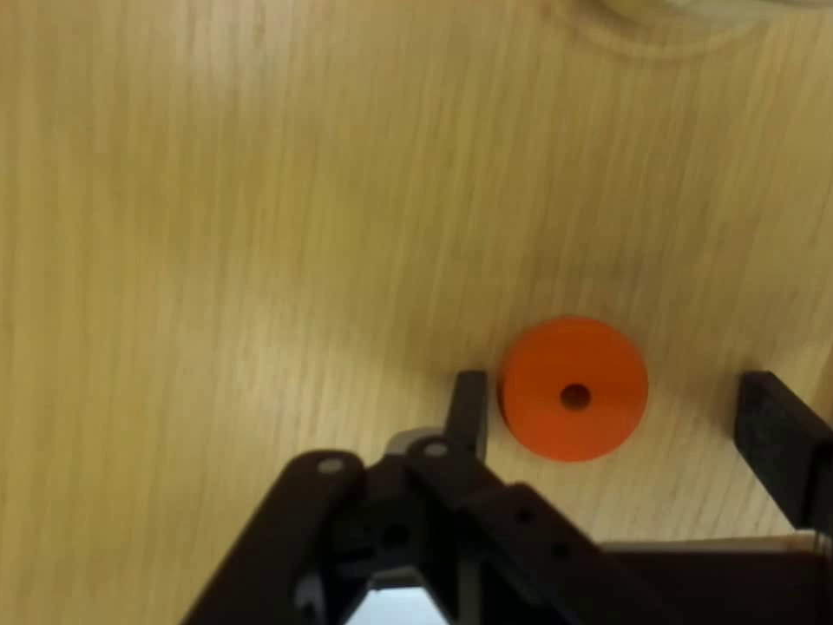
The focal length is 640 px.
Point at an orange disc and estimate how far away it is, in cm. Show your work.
Pixel: (573, 374)
Edges: (498, 389), (648, 389)
Size in pixels = 648 - 498 = 150 px
Actual size: about 3.6 cm
Distance from the camera = focal length * actual size / size in pixels = 640 * 3.6 / 150 = 15.4 cm
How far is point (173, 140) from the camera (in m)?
0.144
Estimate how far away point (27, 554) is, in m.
0.170
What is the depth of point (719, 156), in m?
0.148
